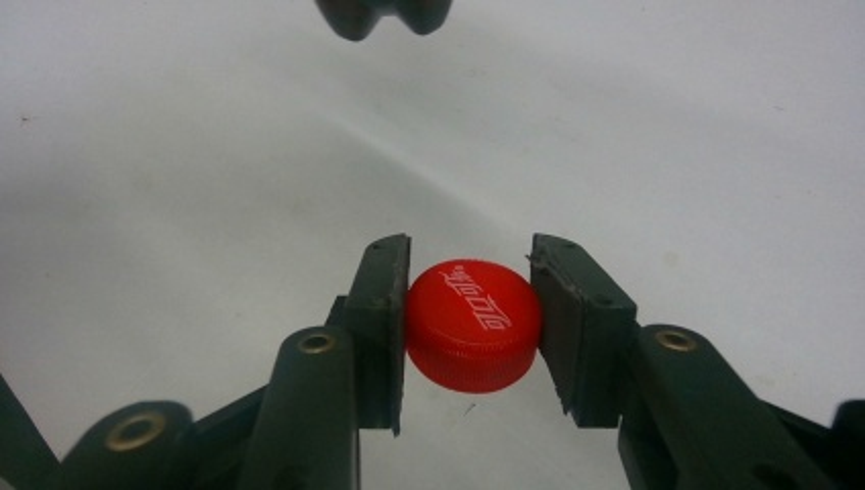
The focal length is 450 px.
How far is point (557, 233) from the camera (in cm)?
20.8
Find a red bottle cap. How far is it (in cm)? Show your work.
Position in the image: (474, 325)
Edge pixels: (474, 260), (474, 393)
Span in pixels = 393 - 260 = 133 px
Real span ≈ 2.8 cm
Distance = focal length · real span / span in pixels = 450 · 2.8 / 133 = 9.5 cm
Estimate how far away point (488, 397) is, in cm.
17.4
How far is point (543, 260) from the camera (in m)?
0.09
